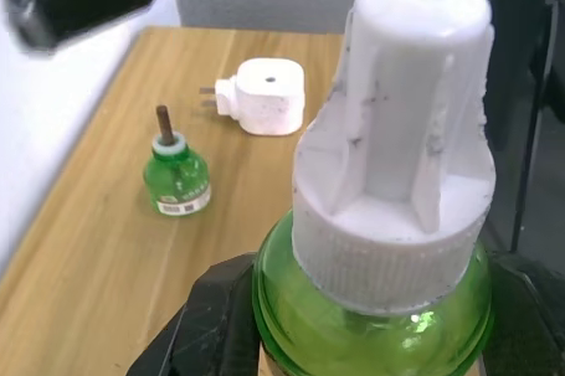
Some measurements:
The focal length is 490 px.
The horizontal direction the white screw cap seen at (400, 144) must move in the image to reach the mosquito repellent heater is left.
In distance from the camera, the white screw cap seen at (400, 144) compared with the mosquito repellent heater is closer.
